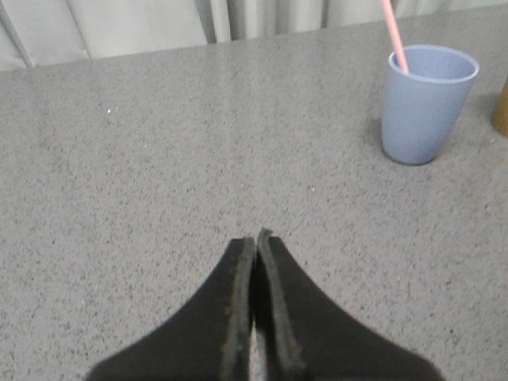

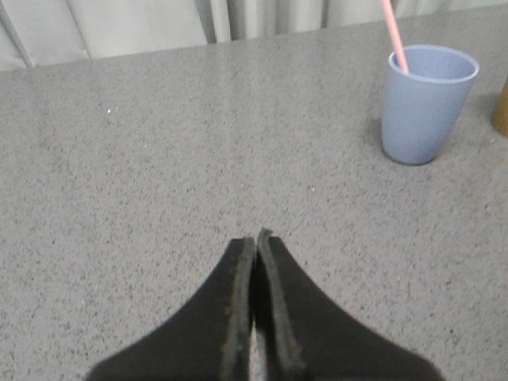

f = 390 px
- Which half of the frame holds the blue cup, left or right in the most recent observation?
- Right
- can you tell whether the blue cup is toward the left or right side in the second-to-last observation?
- Right
